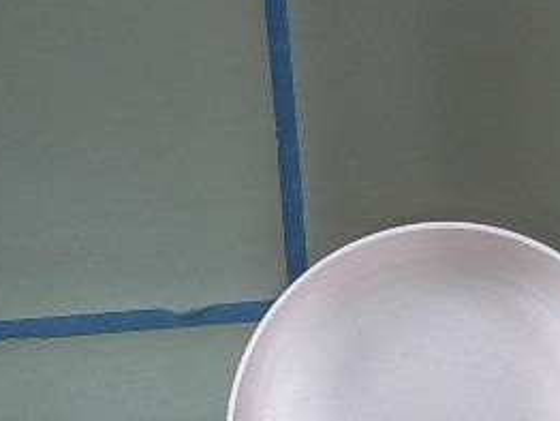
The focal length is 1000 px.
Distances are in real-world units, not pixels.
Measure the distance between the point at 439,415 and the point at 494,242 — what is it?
88 mm

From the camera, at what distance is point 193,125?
1.560ft

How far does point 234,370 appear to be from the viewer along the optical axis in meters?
0.474

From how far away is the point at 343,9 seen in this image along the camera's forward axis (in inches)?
18.60

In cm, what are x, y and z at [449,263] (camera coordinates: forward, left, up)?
(45.8, -7.8, -2.5)

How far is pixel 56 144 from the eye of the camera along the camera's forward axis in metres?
0.479

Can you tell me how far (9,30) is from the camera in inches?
18.90

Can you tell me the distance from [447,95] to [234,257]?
12.5 centimetres

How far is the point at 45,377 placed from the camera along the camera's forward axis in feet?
1.570

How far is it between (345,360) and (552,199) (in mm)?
123

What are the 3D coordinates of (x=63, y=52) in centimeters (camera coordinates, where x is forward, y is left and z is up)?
(47.9, 10.0, 7.2)

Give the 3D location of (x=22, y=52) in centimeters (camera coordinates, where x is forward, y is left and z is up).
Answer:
(48.0, 11.9, 7.2)

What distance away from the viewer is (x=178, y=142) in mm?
476

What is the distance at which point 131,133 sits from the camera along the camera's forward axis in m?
0.477

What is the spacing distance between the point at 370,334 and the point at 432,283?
0.038 metres

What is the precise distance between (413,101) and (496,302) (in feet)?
0.333

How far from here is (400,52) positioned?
471 mm

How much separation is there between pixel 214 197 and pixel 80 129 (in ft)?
0.230
